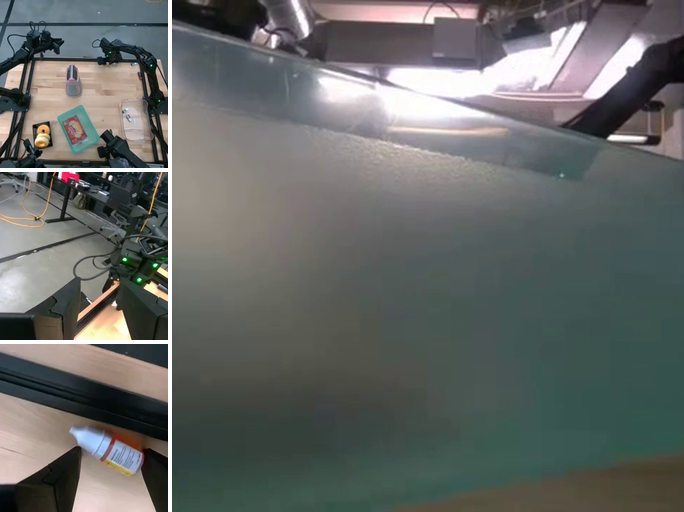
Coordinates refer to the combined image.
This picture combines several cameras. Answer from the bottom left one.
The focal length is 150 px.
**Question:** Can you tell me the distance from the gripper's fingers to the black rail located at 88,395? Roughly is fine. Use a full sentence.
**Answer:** The black rail located at 88,395 sits 5 cm from the gripper's fingertips.

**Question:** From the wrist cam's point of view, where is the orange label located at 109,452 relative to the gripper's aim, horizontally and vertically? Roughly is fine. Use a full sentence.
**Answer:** Relative to where the gripper currently aims, the orange label located at 109,452 lies 0 cm to the left and 1 cm up.

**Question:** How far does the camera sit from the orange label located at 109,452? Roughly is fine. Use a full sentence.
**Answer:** The camera's distance to the orange label located at 109,452 comes out to 9 cm.

